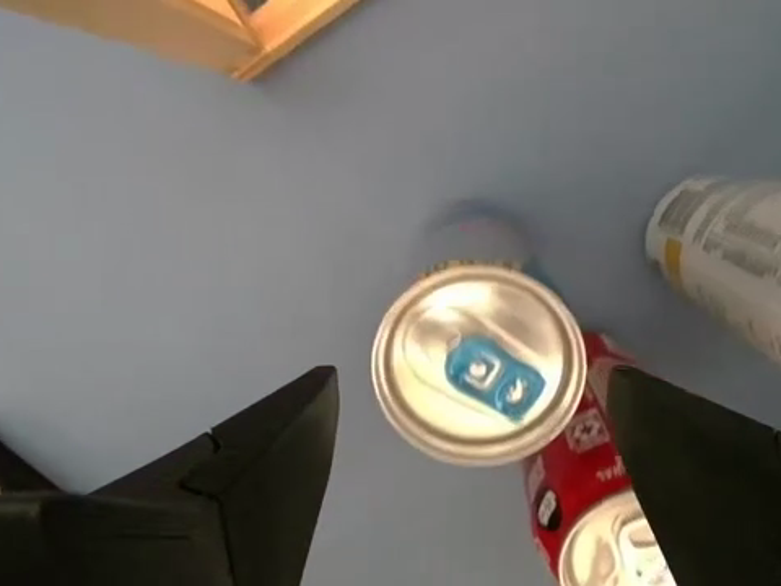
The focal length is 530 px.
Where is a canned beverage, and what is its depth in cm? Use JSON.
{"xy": [479, 365], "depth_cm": 13.1}
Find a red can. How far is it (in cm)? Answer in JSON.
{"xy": [591, 529], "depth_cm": 15.4}
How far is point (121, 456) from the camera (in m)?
0.294
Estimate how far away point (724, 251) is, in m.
0.181
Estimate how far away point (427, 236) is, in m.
0.252
